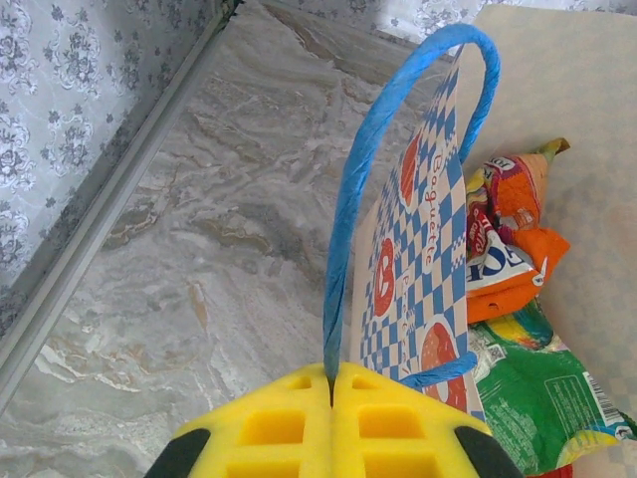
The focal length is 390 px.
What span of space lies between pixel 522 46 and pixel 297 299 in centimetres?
28.6

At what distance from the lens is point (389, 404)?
7.0cm

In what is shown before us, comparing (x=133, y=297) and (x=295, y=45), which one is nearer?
(x=133, y=297)

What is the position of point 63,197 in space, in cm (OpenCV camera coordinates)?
(-27.3, -4.4, 40.5)

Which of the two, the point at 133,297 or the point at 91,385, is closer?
the point at 91,385

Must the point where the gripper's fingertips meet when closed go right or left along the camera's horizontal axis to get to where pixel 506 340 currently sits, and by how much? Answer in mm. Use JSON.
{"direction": "right", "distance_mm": 127}

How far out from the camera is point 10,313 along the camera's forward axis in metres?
0.39

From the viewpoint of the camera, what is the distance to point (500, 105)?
26.3cm

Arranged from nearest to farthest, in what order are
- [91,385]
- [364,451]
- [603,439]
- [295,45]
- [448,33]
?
[364,451], [448,33], [603,439], [91,385], [295,45]

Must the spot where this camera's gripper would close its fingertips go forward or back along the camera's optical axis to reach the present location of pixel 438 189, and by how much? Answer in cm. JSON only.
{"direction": "forward", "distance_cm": 7.4}

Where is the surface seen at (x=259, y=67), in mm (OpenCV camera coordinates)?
(-85, -229, 516)

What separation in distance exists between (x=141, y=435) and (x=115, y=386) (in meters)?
0.05

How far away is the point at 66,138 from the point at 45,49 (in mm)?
87

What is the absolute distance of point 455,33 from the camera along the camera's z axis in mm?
83

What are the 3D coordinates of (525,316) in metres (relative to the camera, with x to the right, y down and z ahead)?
(0.149, 0.056, 0.286)

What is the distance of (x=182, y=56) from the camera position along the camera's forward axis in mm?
554

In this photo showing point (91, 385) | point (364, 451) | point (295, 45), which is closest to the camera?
point (364, 451)

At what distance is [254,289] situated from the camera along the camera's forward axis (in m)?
0.40

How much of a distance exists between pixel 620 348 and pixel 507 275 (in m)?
0.12

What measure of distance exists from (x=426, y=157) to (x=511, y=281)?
0.401 ft

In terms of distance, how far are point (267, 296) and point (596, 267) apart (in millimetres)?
290

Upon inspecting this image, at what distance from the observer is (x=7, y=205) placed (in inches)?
13.32

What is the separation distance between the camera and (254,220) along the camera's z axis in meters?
0.43

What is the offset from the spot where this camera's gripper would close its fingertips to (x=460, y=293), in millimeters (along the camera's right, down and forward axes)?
(45, -17, 38)

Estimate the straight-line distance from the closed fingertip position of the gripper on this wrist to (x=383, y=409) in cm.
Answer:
2.6

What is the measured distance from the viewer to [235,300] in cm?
39.1

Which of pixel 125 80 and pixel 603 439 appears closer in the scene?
pixel 603 439
